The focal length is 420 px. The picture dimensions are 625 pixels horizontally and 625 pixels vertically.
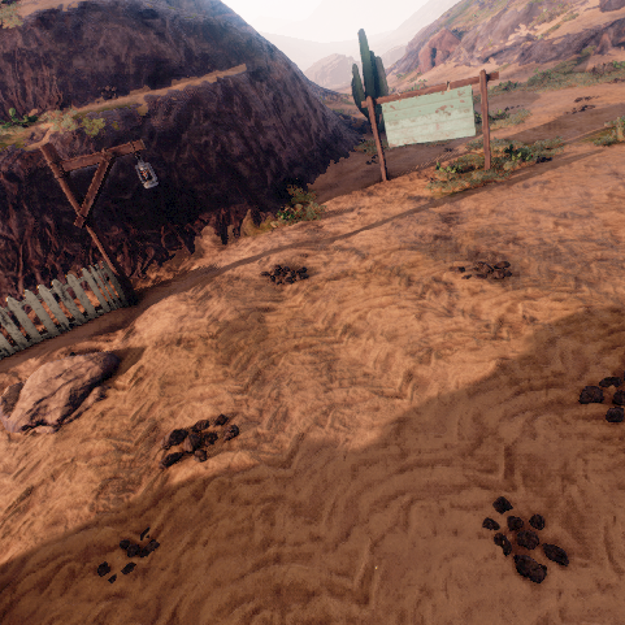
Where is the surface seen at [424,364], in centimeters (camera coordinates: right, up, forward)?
(130, -60, 479)

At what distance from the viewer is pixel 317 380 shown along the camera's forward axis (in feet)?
16.6

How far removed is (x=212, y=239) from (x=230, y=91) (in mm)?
5853

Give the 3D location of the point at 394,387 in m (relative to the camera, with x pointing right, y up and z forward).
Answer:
(0.91, -0.82, 4.58)

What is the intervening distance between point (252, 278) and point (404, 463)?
4.98 meters

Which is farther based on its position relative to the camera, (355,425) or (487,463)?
(355,425)

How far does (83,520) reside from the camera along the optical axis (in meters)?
4.23

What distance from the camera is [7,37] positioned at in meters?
12.6

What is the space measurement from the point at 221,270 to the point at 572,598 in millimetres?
7454

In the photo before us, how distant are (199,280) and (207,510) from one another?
5339 mm

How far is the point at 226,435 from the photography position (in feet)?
15.1

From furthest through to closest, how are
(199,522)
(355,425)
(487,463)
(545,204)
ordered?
(545,204), (355,425), (199,522), (487,463)

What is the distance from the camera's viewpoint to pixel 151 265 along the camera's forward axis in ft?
31.3

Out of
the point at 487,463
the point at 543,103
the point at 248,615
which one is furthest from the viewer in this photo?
the point at 543,103

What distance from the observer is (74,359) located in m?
6.50

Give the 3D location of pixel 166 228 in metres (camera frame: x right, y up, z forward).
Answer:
(-3.48, 2.05, 10.09)

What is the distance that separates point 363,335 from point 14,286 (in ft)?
25.7

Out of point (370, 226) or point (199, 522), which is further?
point (370, 226)

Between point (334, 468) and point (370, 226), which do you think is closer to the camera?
point (334, 468)

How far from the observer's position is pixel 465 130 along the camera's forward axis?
32.9 ft

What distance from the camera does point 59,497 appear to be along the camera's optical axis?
15.1ft

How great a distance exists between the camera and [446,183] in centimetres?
997

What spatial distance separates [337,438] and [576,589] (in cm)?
220
